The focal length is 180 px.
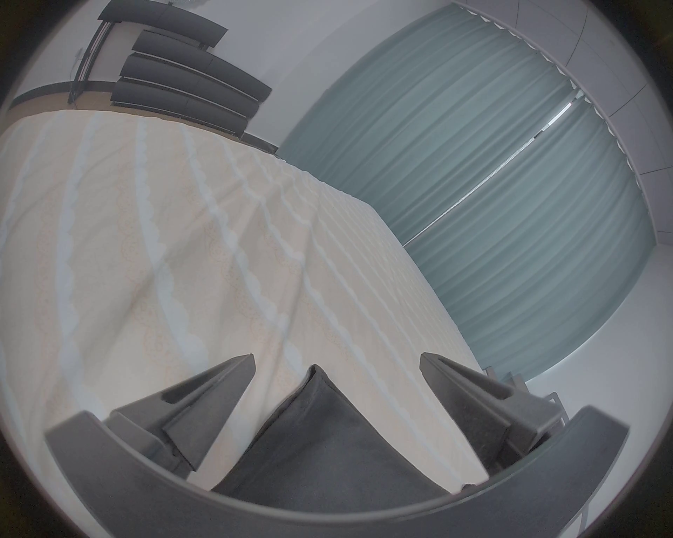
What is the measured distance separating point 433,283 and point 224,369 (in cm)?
142.1

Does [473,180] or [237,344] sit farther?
[473,180]

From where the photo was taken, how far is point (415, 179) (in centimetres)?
118.0

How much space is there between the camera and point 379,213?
4.454ft

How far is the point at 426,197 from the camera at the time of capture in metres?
1.171

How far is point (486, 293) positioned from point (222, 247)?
5.087 ft

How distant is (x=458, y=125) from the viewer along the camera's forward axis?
945 mm

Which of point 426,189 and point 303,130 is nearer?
point 426,189

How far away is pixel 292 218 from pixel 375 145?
54.50 inches

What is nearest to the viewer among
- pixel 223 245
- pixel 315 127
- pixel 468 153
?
pixel 223 245

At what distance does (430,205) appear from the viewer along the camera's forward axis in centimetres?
116.5

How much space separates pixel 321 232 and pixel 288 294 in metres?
0.182

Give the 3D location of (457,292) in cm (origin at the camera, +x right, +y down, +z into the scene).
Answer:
(90.0, 17.7, 118.9)

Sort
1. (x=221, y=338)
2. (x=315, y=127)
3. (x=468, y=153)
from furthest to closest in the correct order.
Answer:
(x=315, y=127) > (x=468, y=153) > (x=221, y=338)

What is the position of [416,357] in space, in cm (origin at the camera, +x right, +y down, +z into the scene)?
(16.2, 17.7, 32.4)

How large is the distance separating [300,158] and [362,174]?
0.748 meters

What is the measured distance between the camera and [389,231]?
104.8 centimetres

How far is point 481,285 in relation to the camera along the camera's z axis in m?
1.105

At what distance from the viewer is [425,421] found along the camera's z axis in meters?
0.218

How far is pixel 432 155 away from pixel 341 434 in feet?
5.012

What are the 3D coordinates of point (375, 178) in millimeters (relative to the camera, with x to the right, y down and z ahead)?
(312, -713, 1324)

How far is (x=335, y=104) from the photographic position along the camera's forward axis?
4.370 feet

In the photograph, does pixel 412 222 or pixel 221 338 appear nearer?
pixel 221 338
